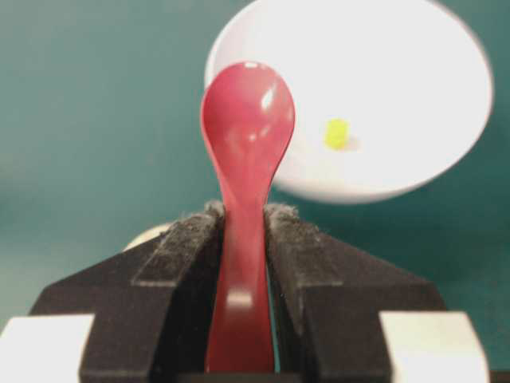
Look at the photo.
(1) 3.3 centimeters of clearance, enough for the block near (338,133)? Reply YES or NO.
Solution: YES.
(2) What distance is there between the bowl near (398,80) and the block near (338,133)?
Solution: Roughly 5.8 centimeters.
